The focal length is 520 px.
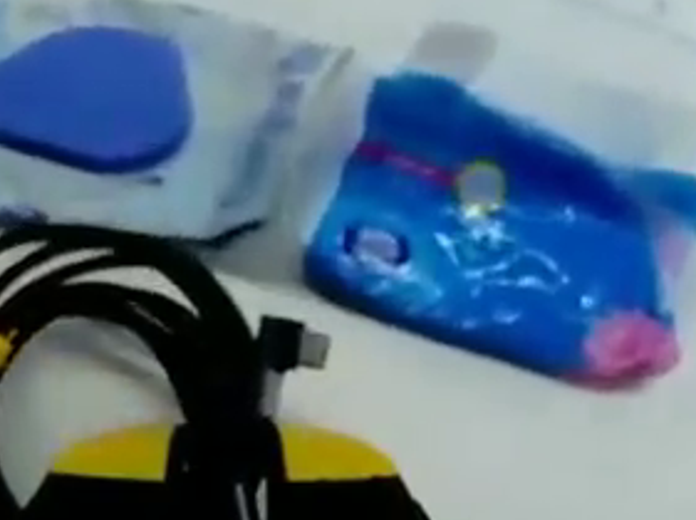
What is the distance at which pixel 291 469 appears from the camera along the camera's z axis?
3.48 inches

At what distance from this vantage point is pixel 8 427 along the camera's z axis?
5.30 inches

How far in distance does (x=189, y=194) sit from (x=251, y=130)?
3.3 cm

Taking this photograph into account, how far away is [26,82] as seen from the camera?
0.188m

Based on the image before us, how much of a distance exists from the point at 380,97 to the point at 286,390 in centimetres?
9.1

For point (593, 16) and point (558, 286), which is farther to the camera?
point (593, 16)

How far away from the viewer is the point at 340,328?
0.164 meters

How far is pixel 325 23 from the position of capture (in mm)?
238

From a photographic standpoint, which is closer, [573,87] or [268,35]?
[268,35]

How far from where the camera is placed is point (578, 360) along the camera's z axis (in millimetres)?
155

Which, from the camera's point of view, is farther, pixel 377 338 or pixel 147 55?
pixel 147 55

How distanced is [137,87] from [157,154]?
36 millimetres

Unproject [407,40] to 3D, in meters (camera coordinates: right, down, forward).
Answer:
(0.032, -0.102, 0.235)

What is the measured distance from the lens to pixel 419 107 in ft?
0.518

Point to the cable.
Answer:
(120,258)

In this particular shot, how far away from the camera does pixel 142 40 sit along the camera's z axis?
0.202 meters

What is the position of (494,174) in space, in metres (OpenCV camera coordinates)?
(0.050, -0.027, 0.171)

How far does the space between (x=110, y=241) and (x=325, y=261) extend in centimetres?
6.4
